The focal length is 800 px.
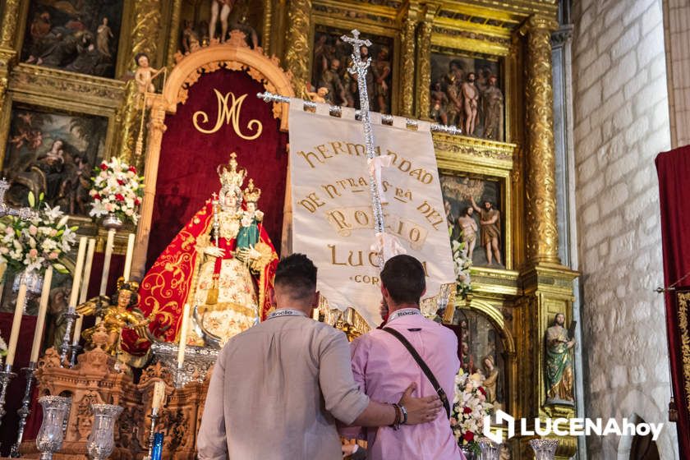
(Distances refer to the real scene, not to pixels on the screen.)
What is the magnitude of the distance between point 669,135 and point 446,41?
344 centimetres

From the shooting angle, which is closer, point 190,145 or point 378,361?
point 378,361

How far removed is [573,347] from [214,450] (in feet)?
24.4

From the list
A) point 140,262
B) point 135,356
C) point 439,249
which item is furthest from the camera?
point 140,262

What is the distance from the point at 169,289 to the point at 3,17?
4.06 meters

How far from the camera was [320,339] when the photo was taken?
2971mm

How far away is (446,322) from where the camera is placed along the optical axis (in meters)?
7.95

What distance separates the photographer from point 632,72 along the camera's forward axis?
32.6 ft

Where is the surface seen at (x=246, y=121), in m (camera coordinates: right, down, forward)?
(-1.18, -1.30, 9.59)

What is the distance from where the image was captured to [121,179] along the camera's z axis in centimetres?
777

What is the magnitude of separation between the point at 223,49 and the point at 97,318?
3922 mm

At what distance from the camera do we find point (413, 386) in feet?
10.2

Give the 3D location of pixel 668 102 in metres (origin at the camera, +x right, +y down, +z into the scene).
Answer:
(3.61, -1.43, 8.88)

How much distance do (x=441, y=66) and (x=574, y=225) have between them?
9.34 feet

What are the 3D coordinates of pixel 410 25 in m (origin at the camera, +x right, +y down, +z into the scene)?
(0.88, -2.75, 10.68)

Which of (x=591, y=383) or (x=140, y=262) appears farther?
(x=591, y=383)

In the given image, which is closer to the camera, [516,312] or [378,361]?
[378,361]

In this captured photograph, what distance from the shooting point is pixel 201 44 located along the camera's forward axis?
984cm

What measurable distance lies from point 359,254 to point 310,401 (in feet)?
7.51

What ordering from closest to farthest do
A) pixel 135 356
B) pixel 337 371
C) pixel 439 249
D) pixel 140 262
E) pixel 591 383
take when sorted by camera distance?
pixel 337 371 < pixel 439 249 < pixel 135 356 < pixel 140 262 < pixel 591 383

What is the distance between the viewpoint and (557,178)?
10992mm

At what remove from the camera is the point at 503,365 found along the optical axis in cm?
995

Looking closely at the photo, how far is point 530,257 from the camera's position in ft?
33.0
